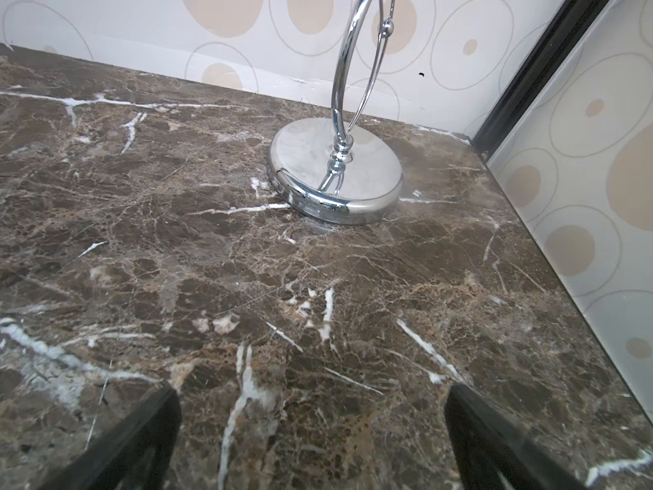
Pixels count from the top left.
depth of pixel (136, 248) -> Around 7.7 inches
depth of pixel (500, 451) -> Around 2.8 inches
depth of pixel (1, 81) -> Around 10.5 inches
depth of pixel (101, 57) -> Around 14.2 inches
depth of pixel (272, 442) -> Around 5.8 inches
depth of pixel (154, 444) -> Around 3.1 inches
